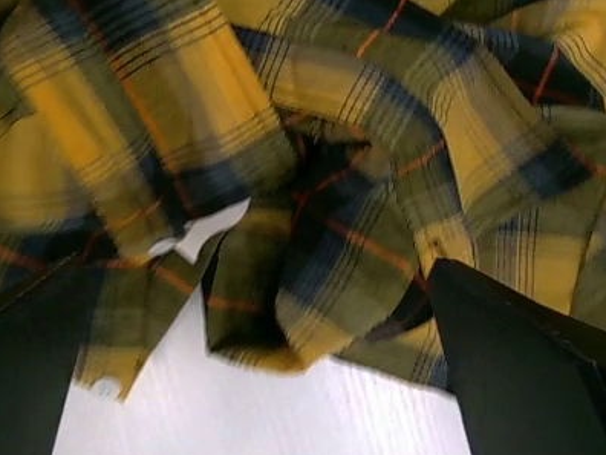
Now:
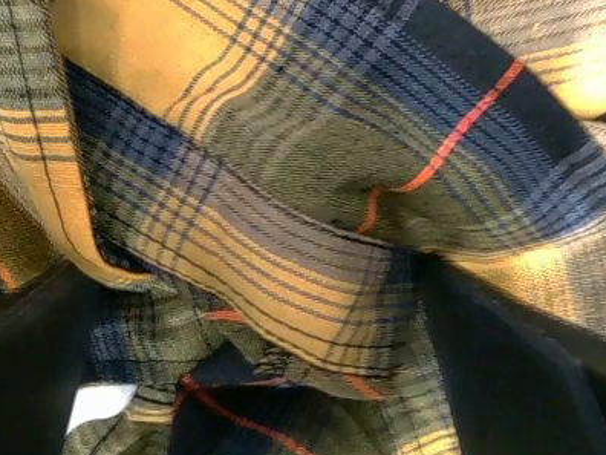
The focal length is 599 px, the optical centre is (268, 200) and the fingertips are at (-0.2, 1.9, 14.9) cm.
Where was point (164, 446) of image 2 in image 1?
[287, 234]
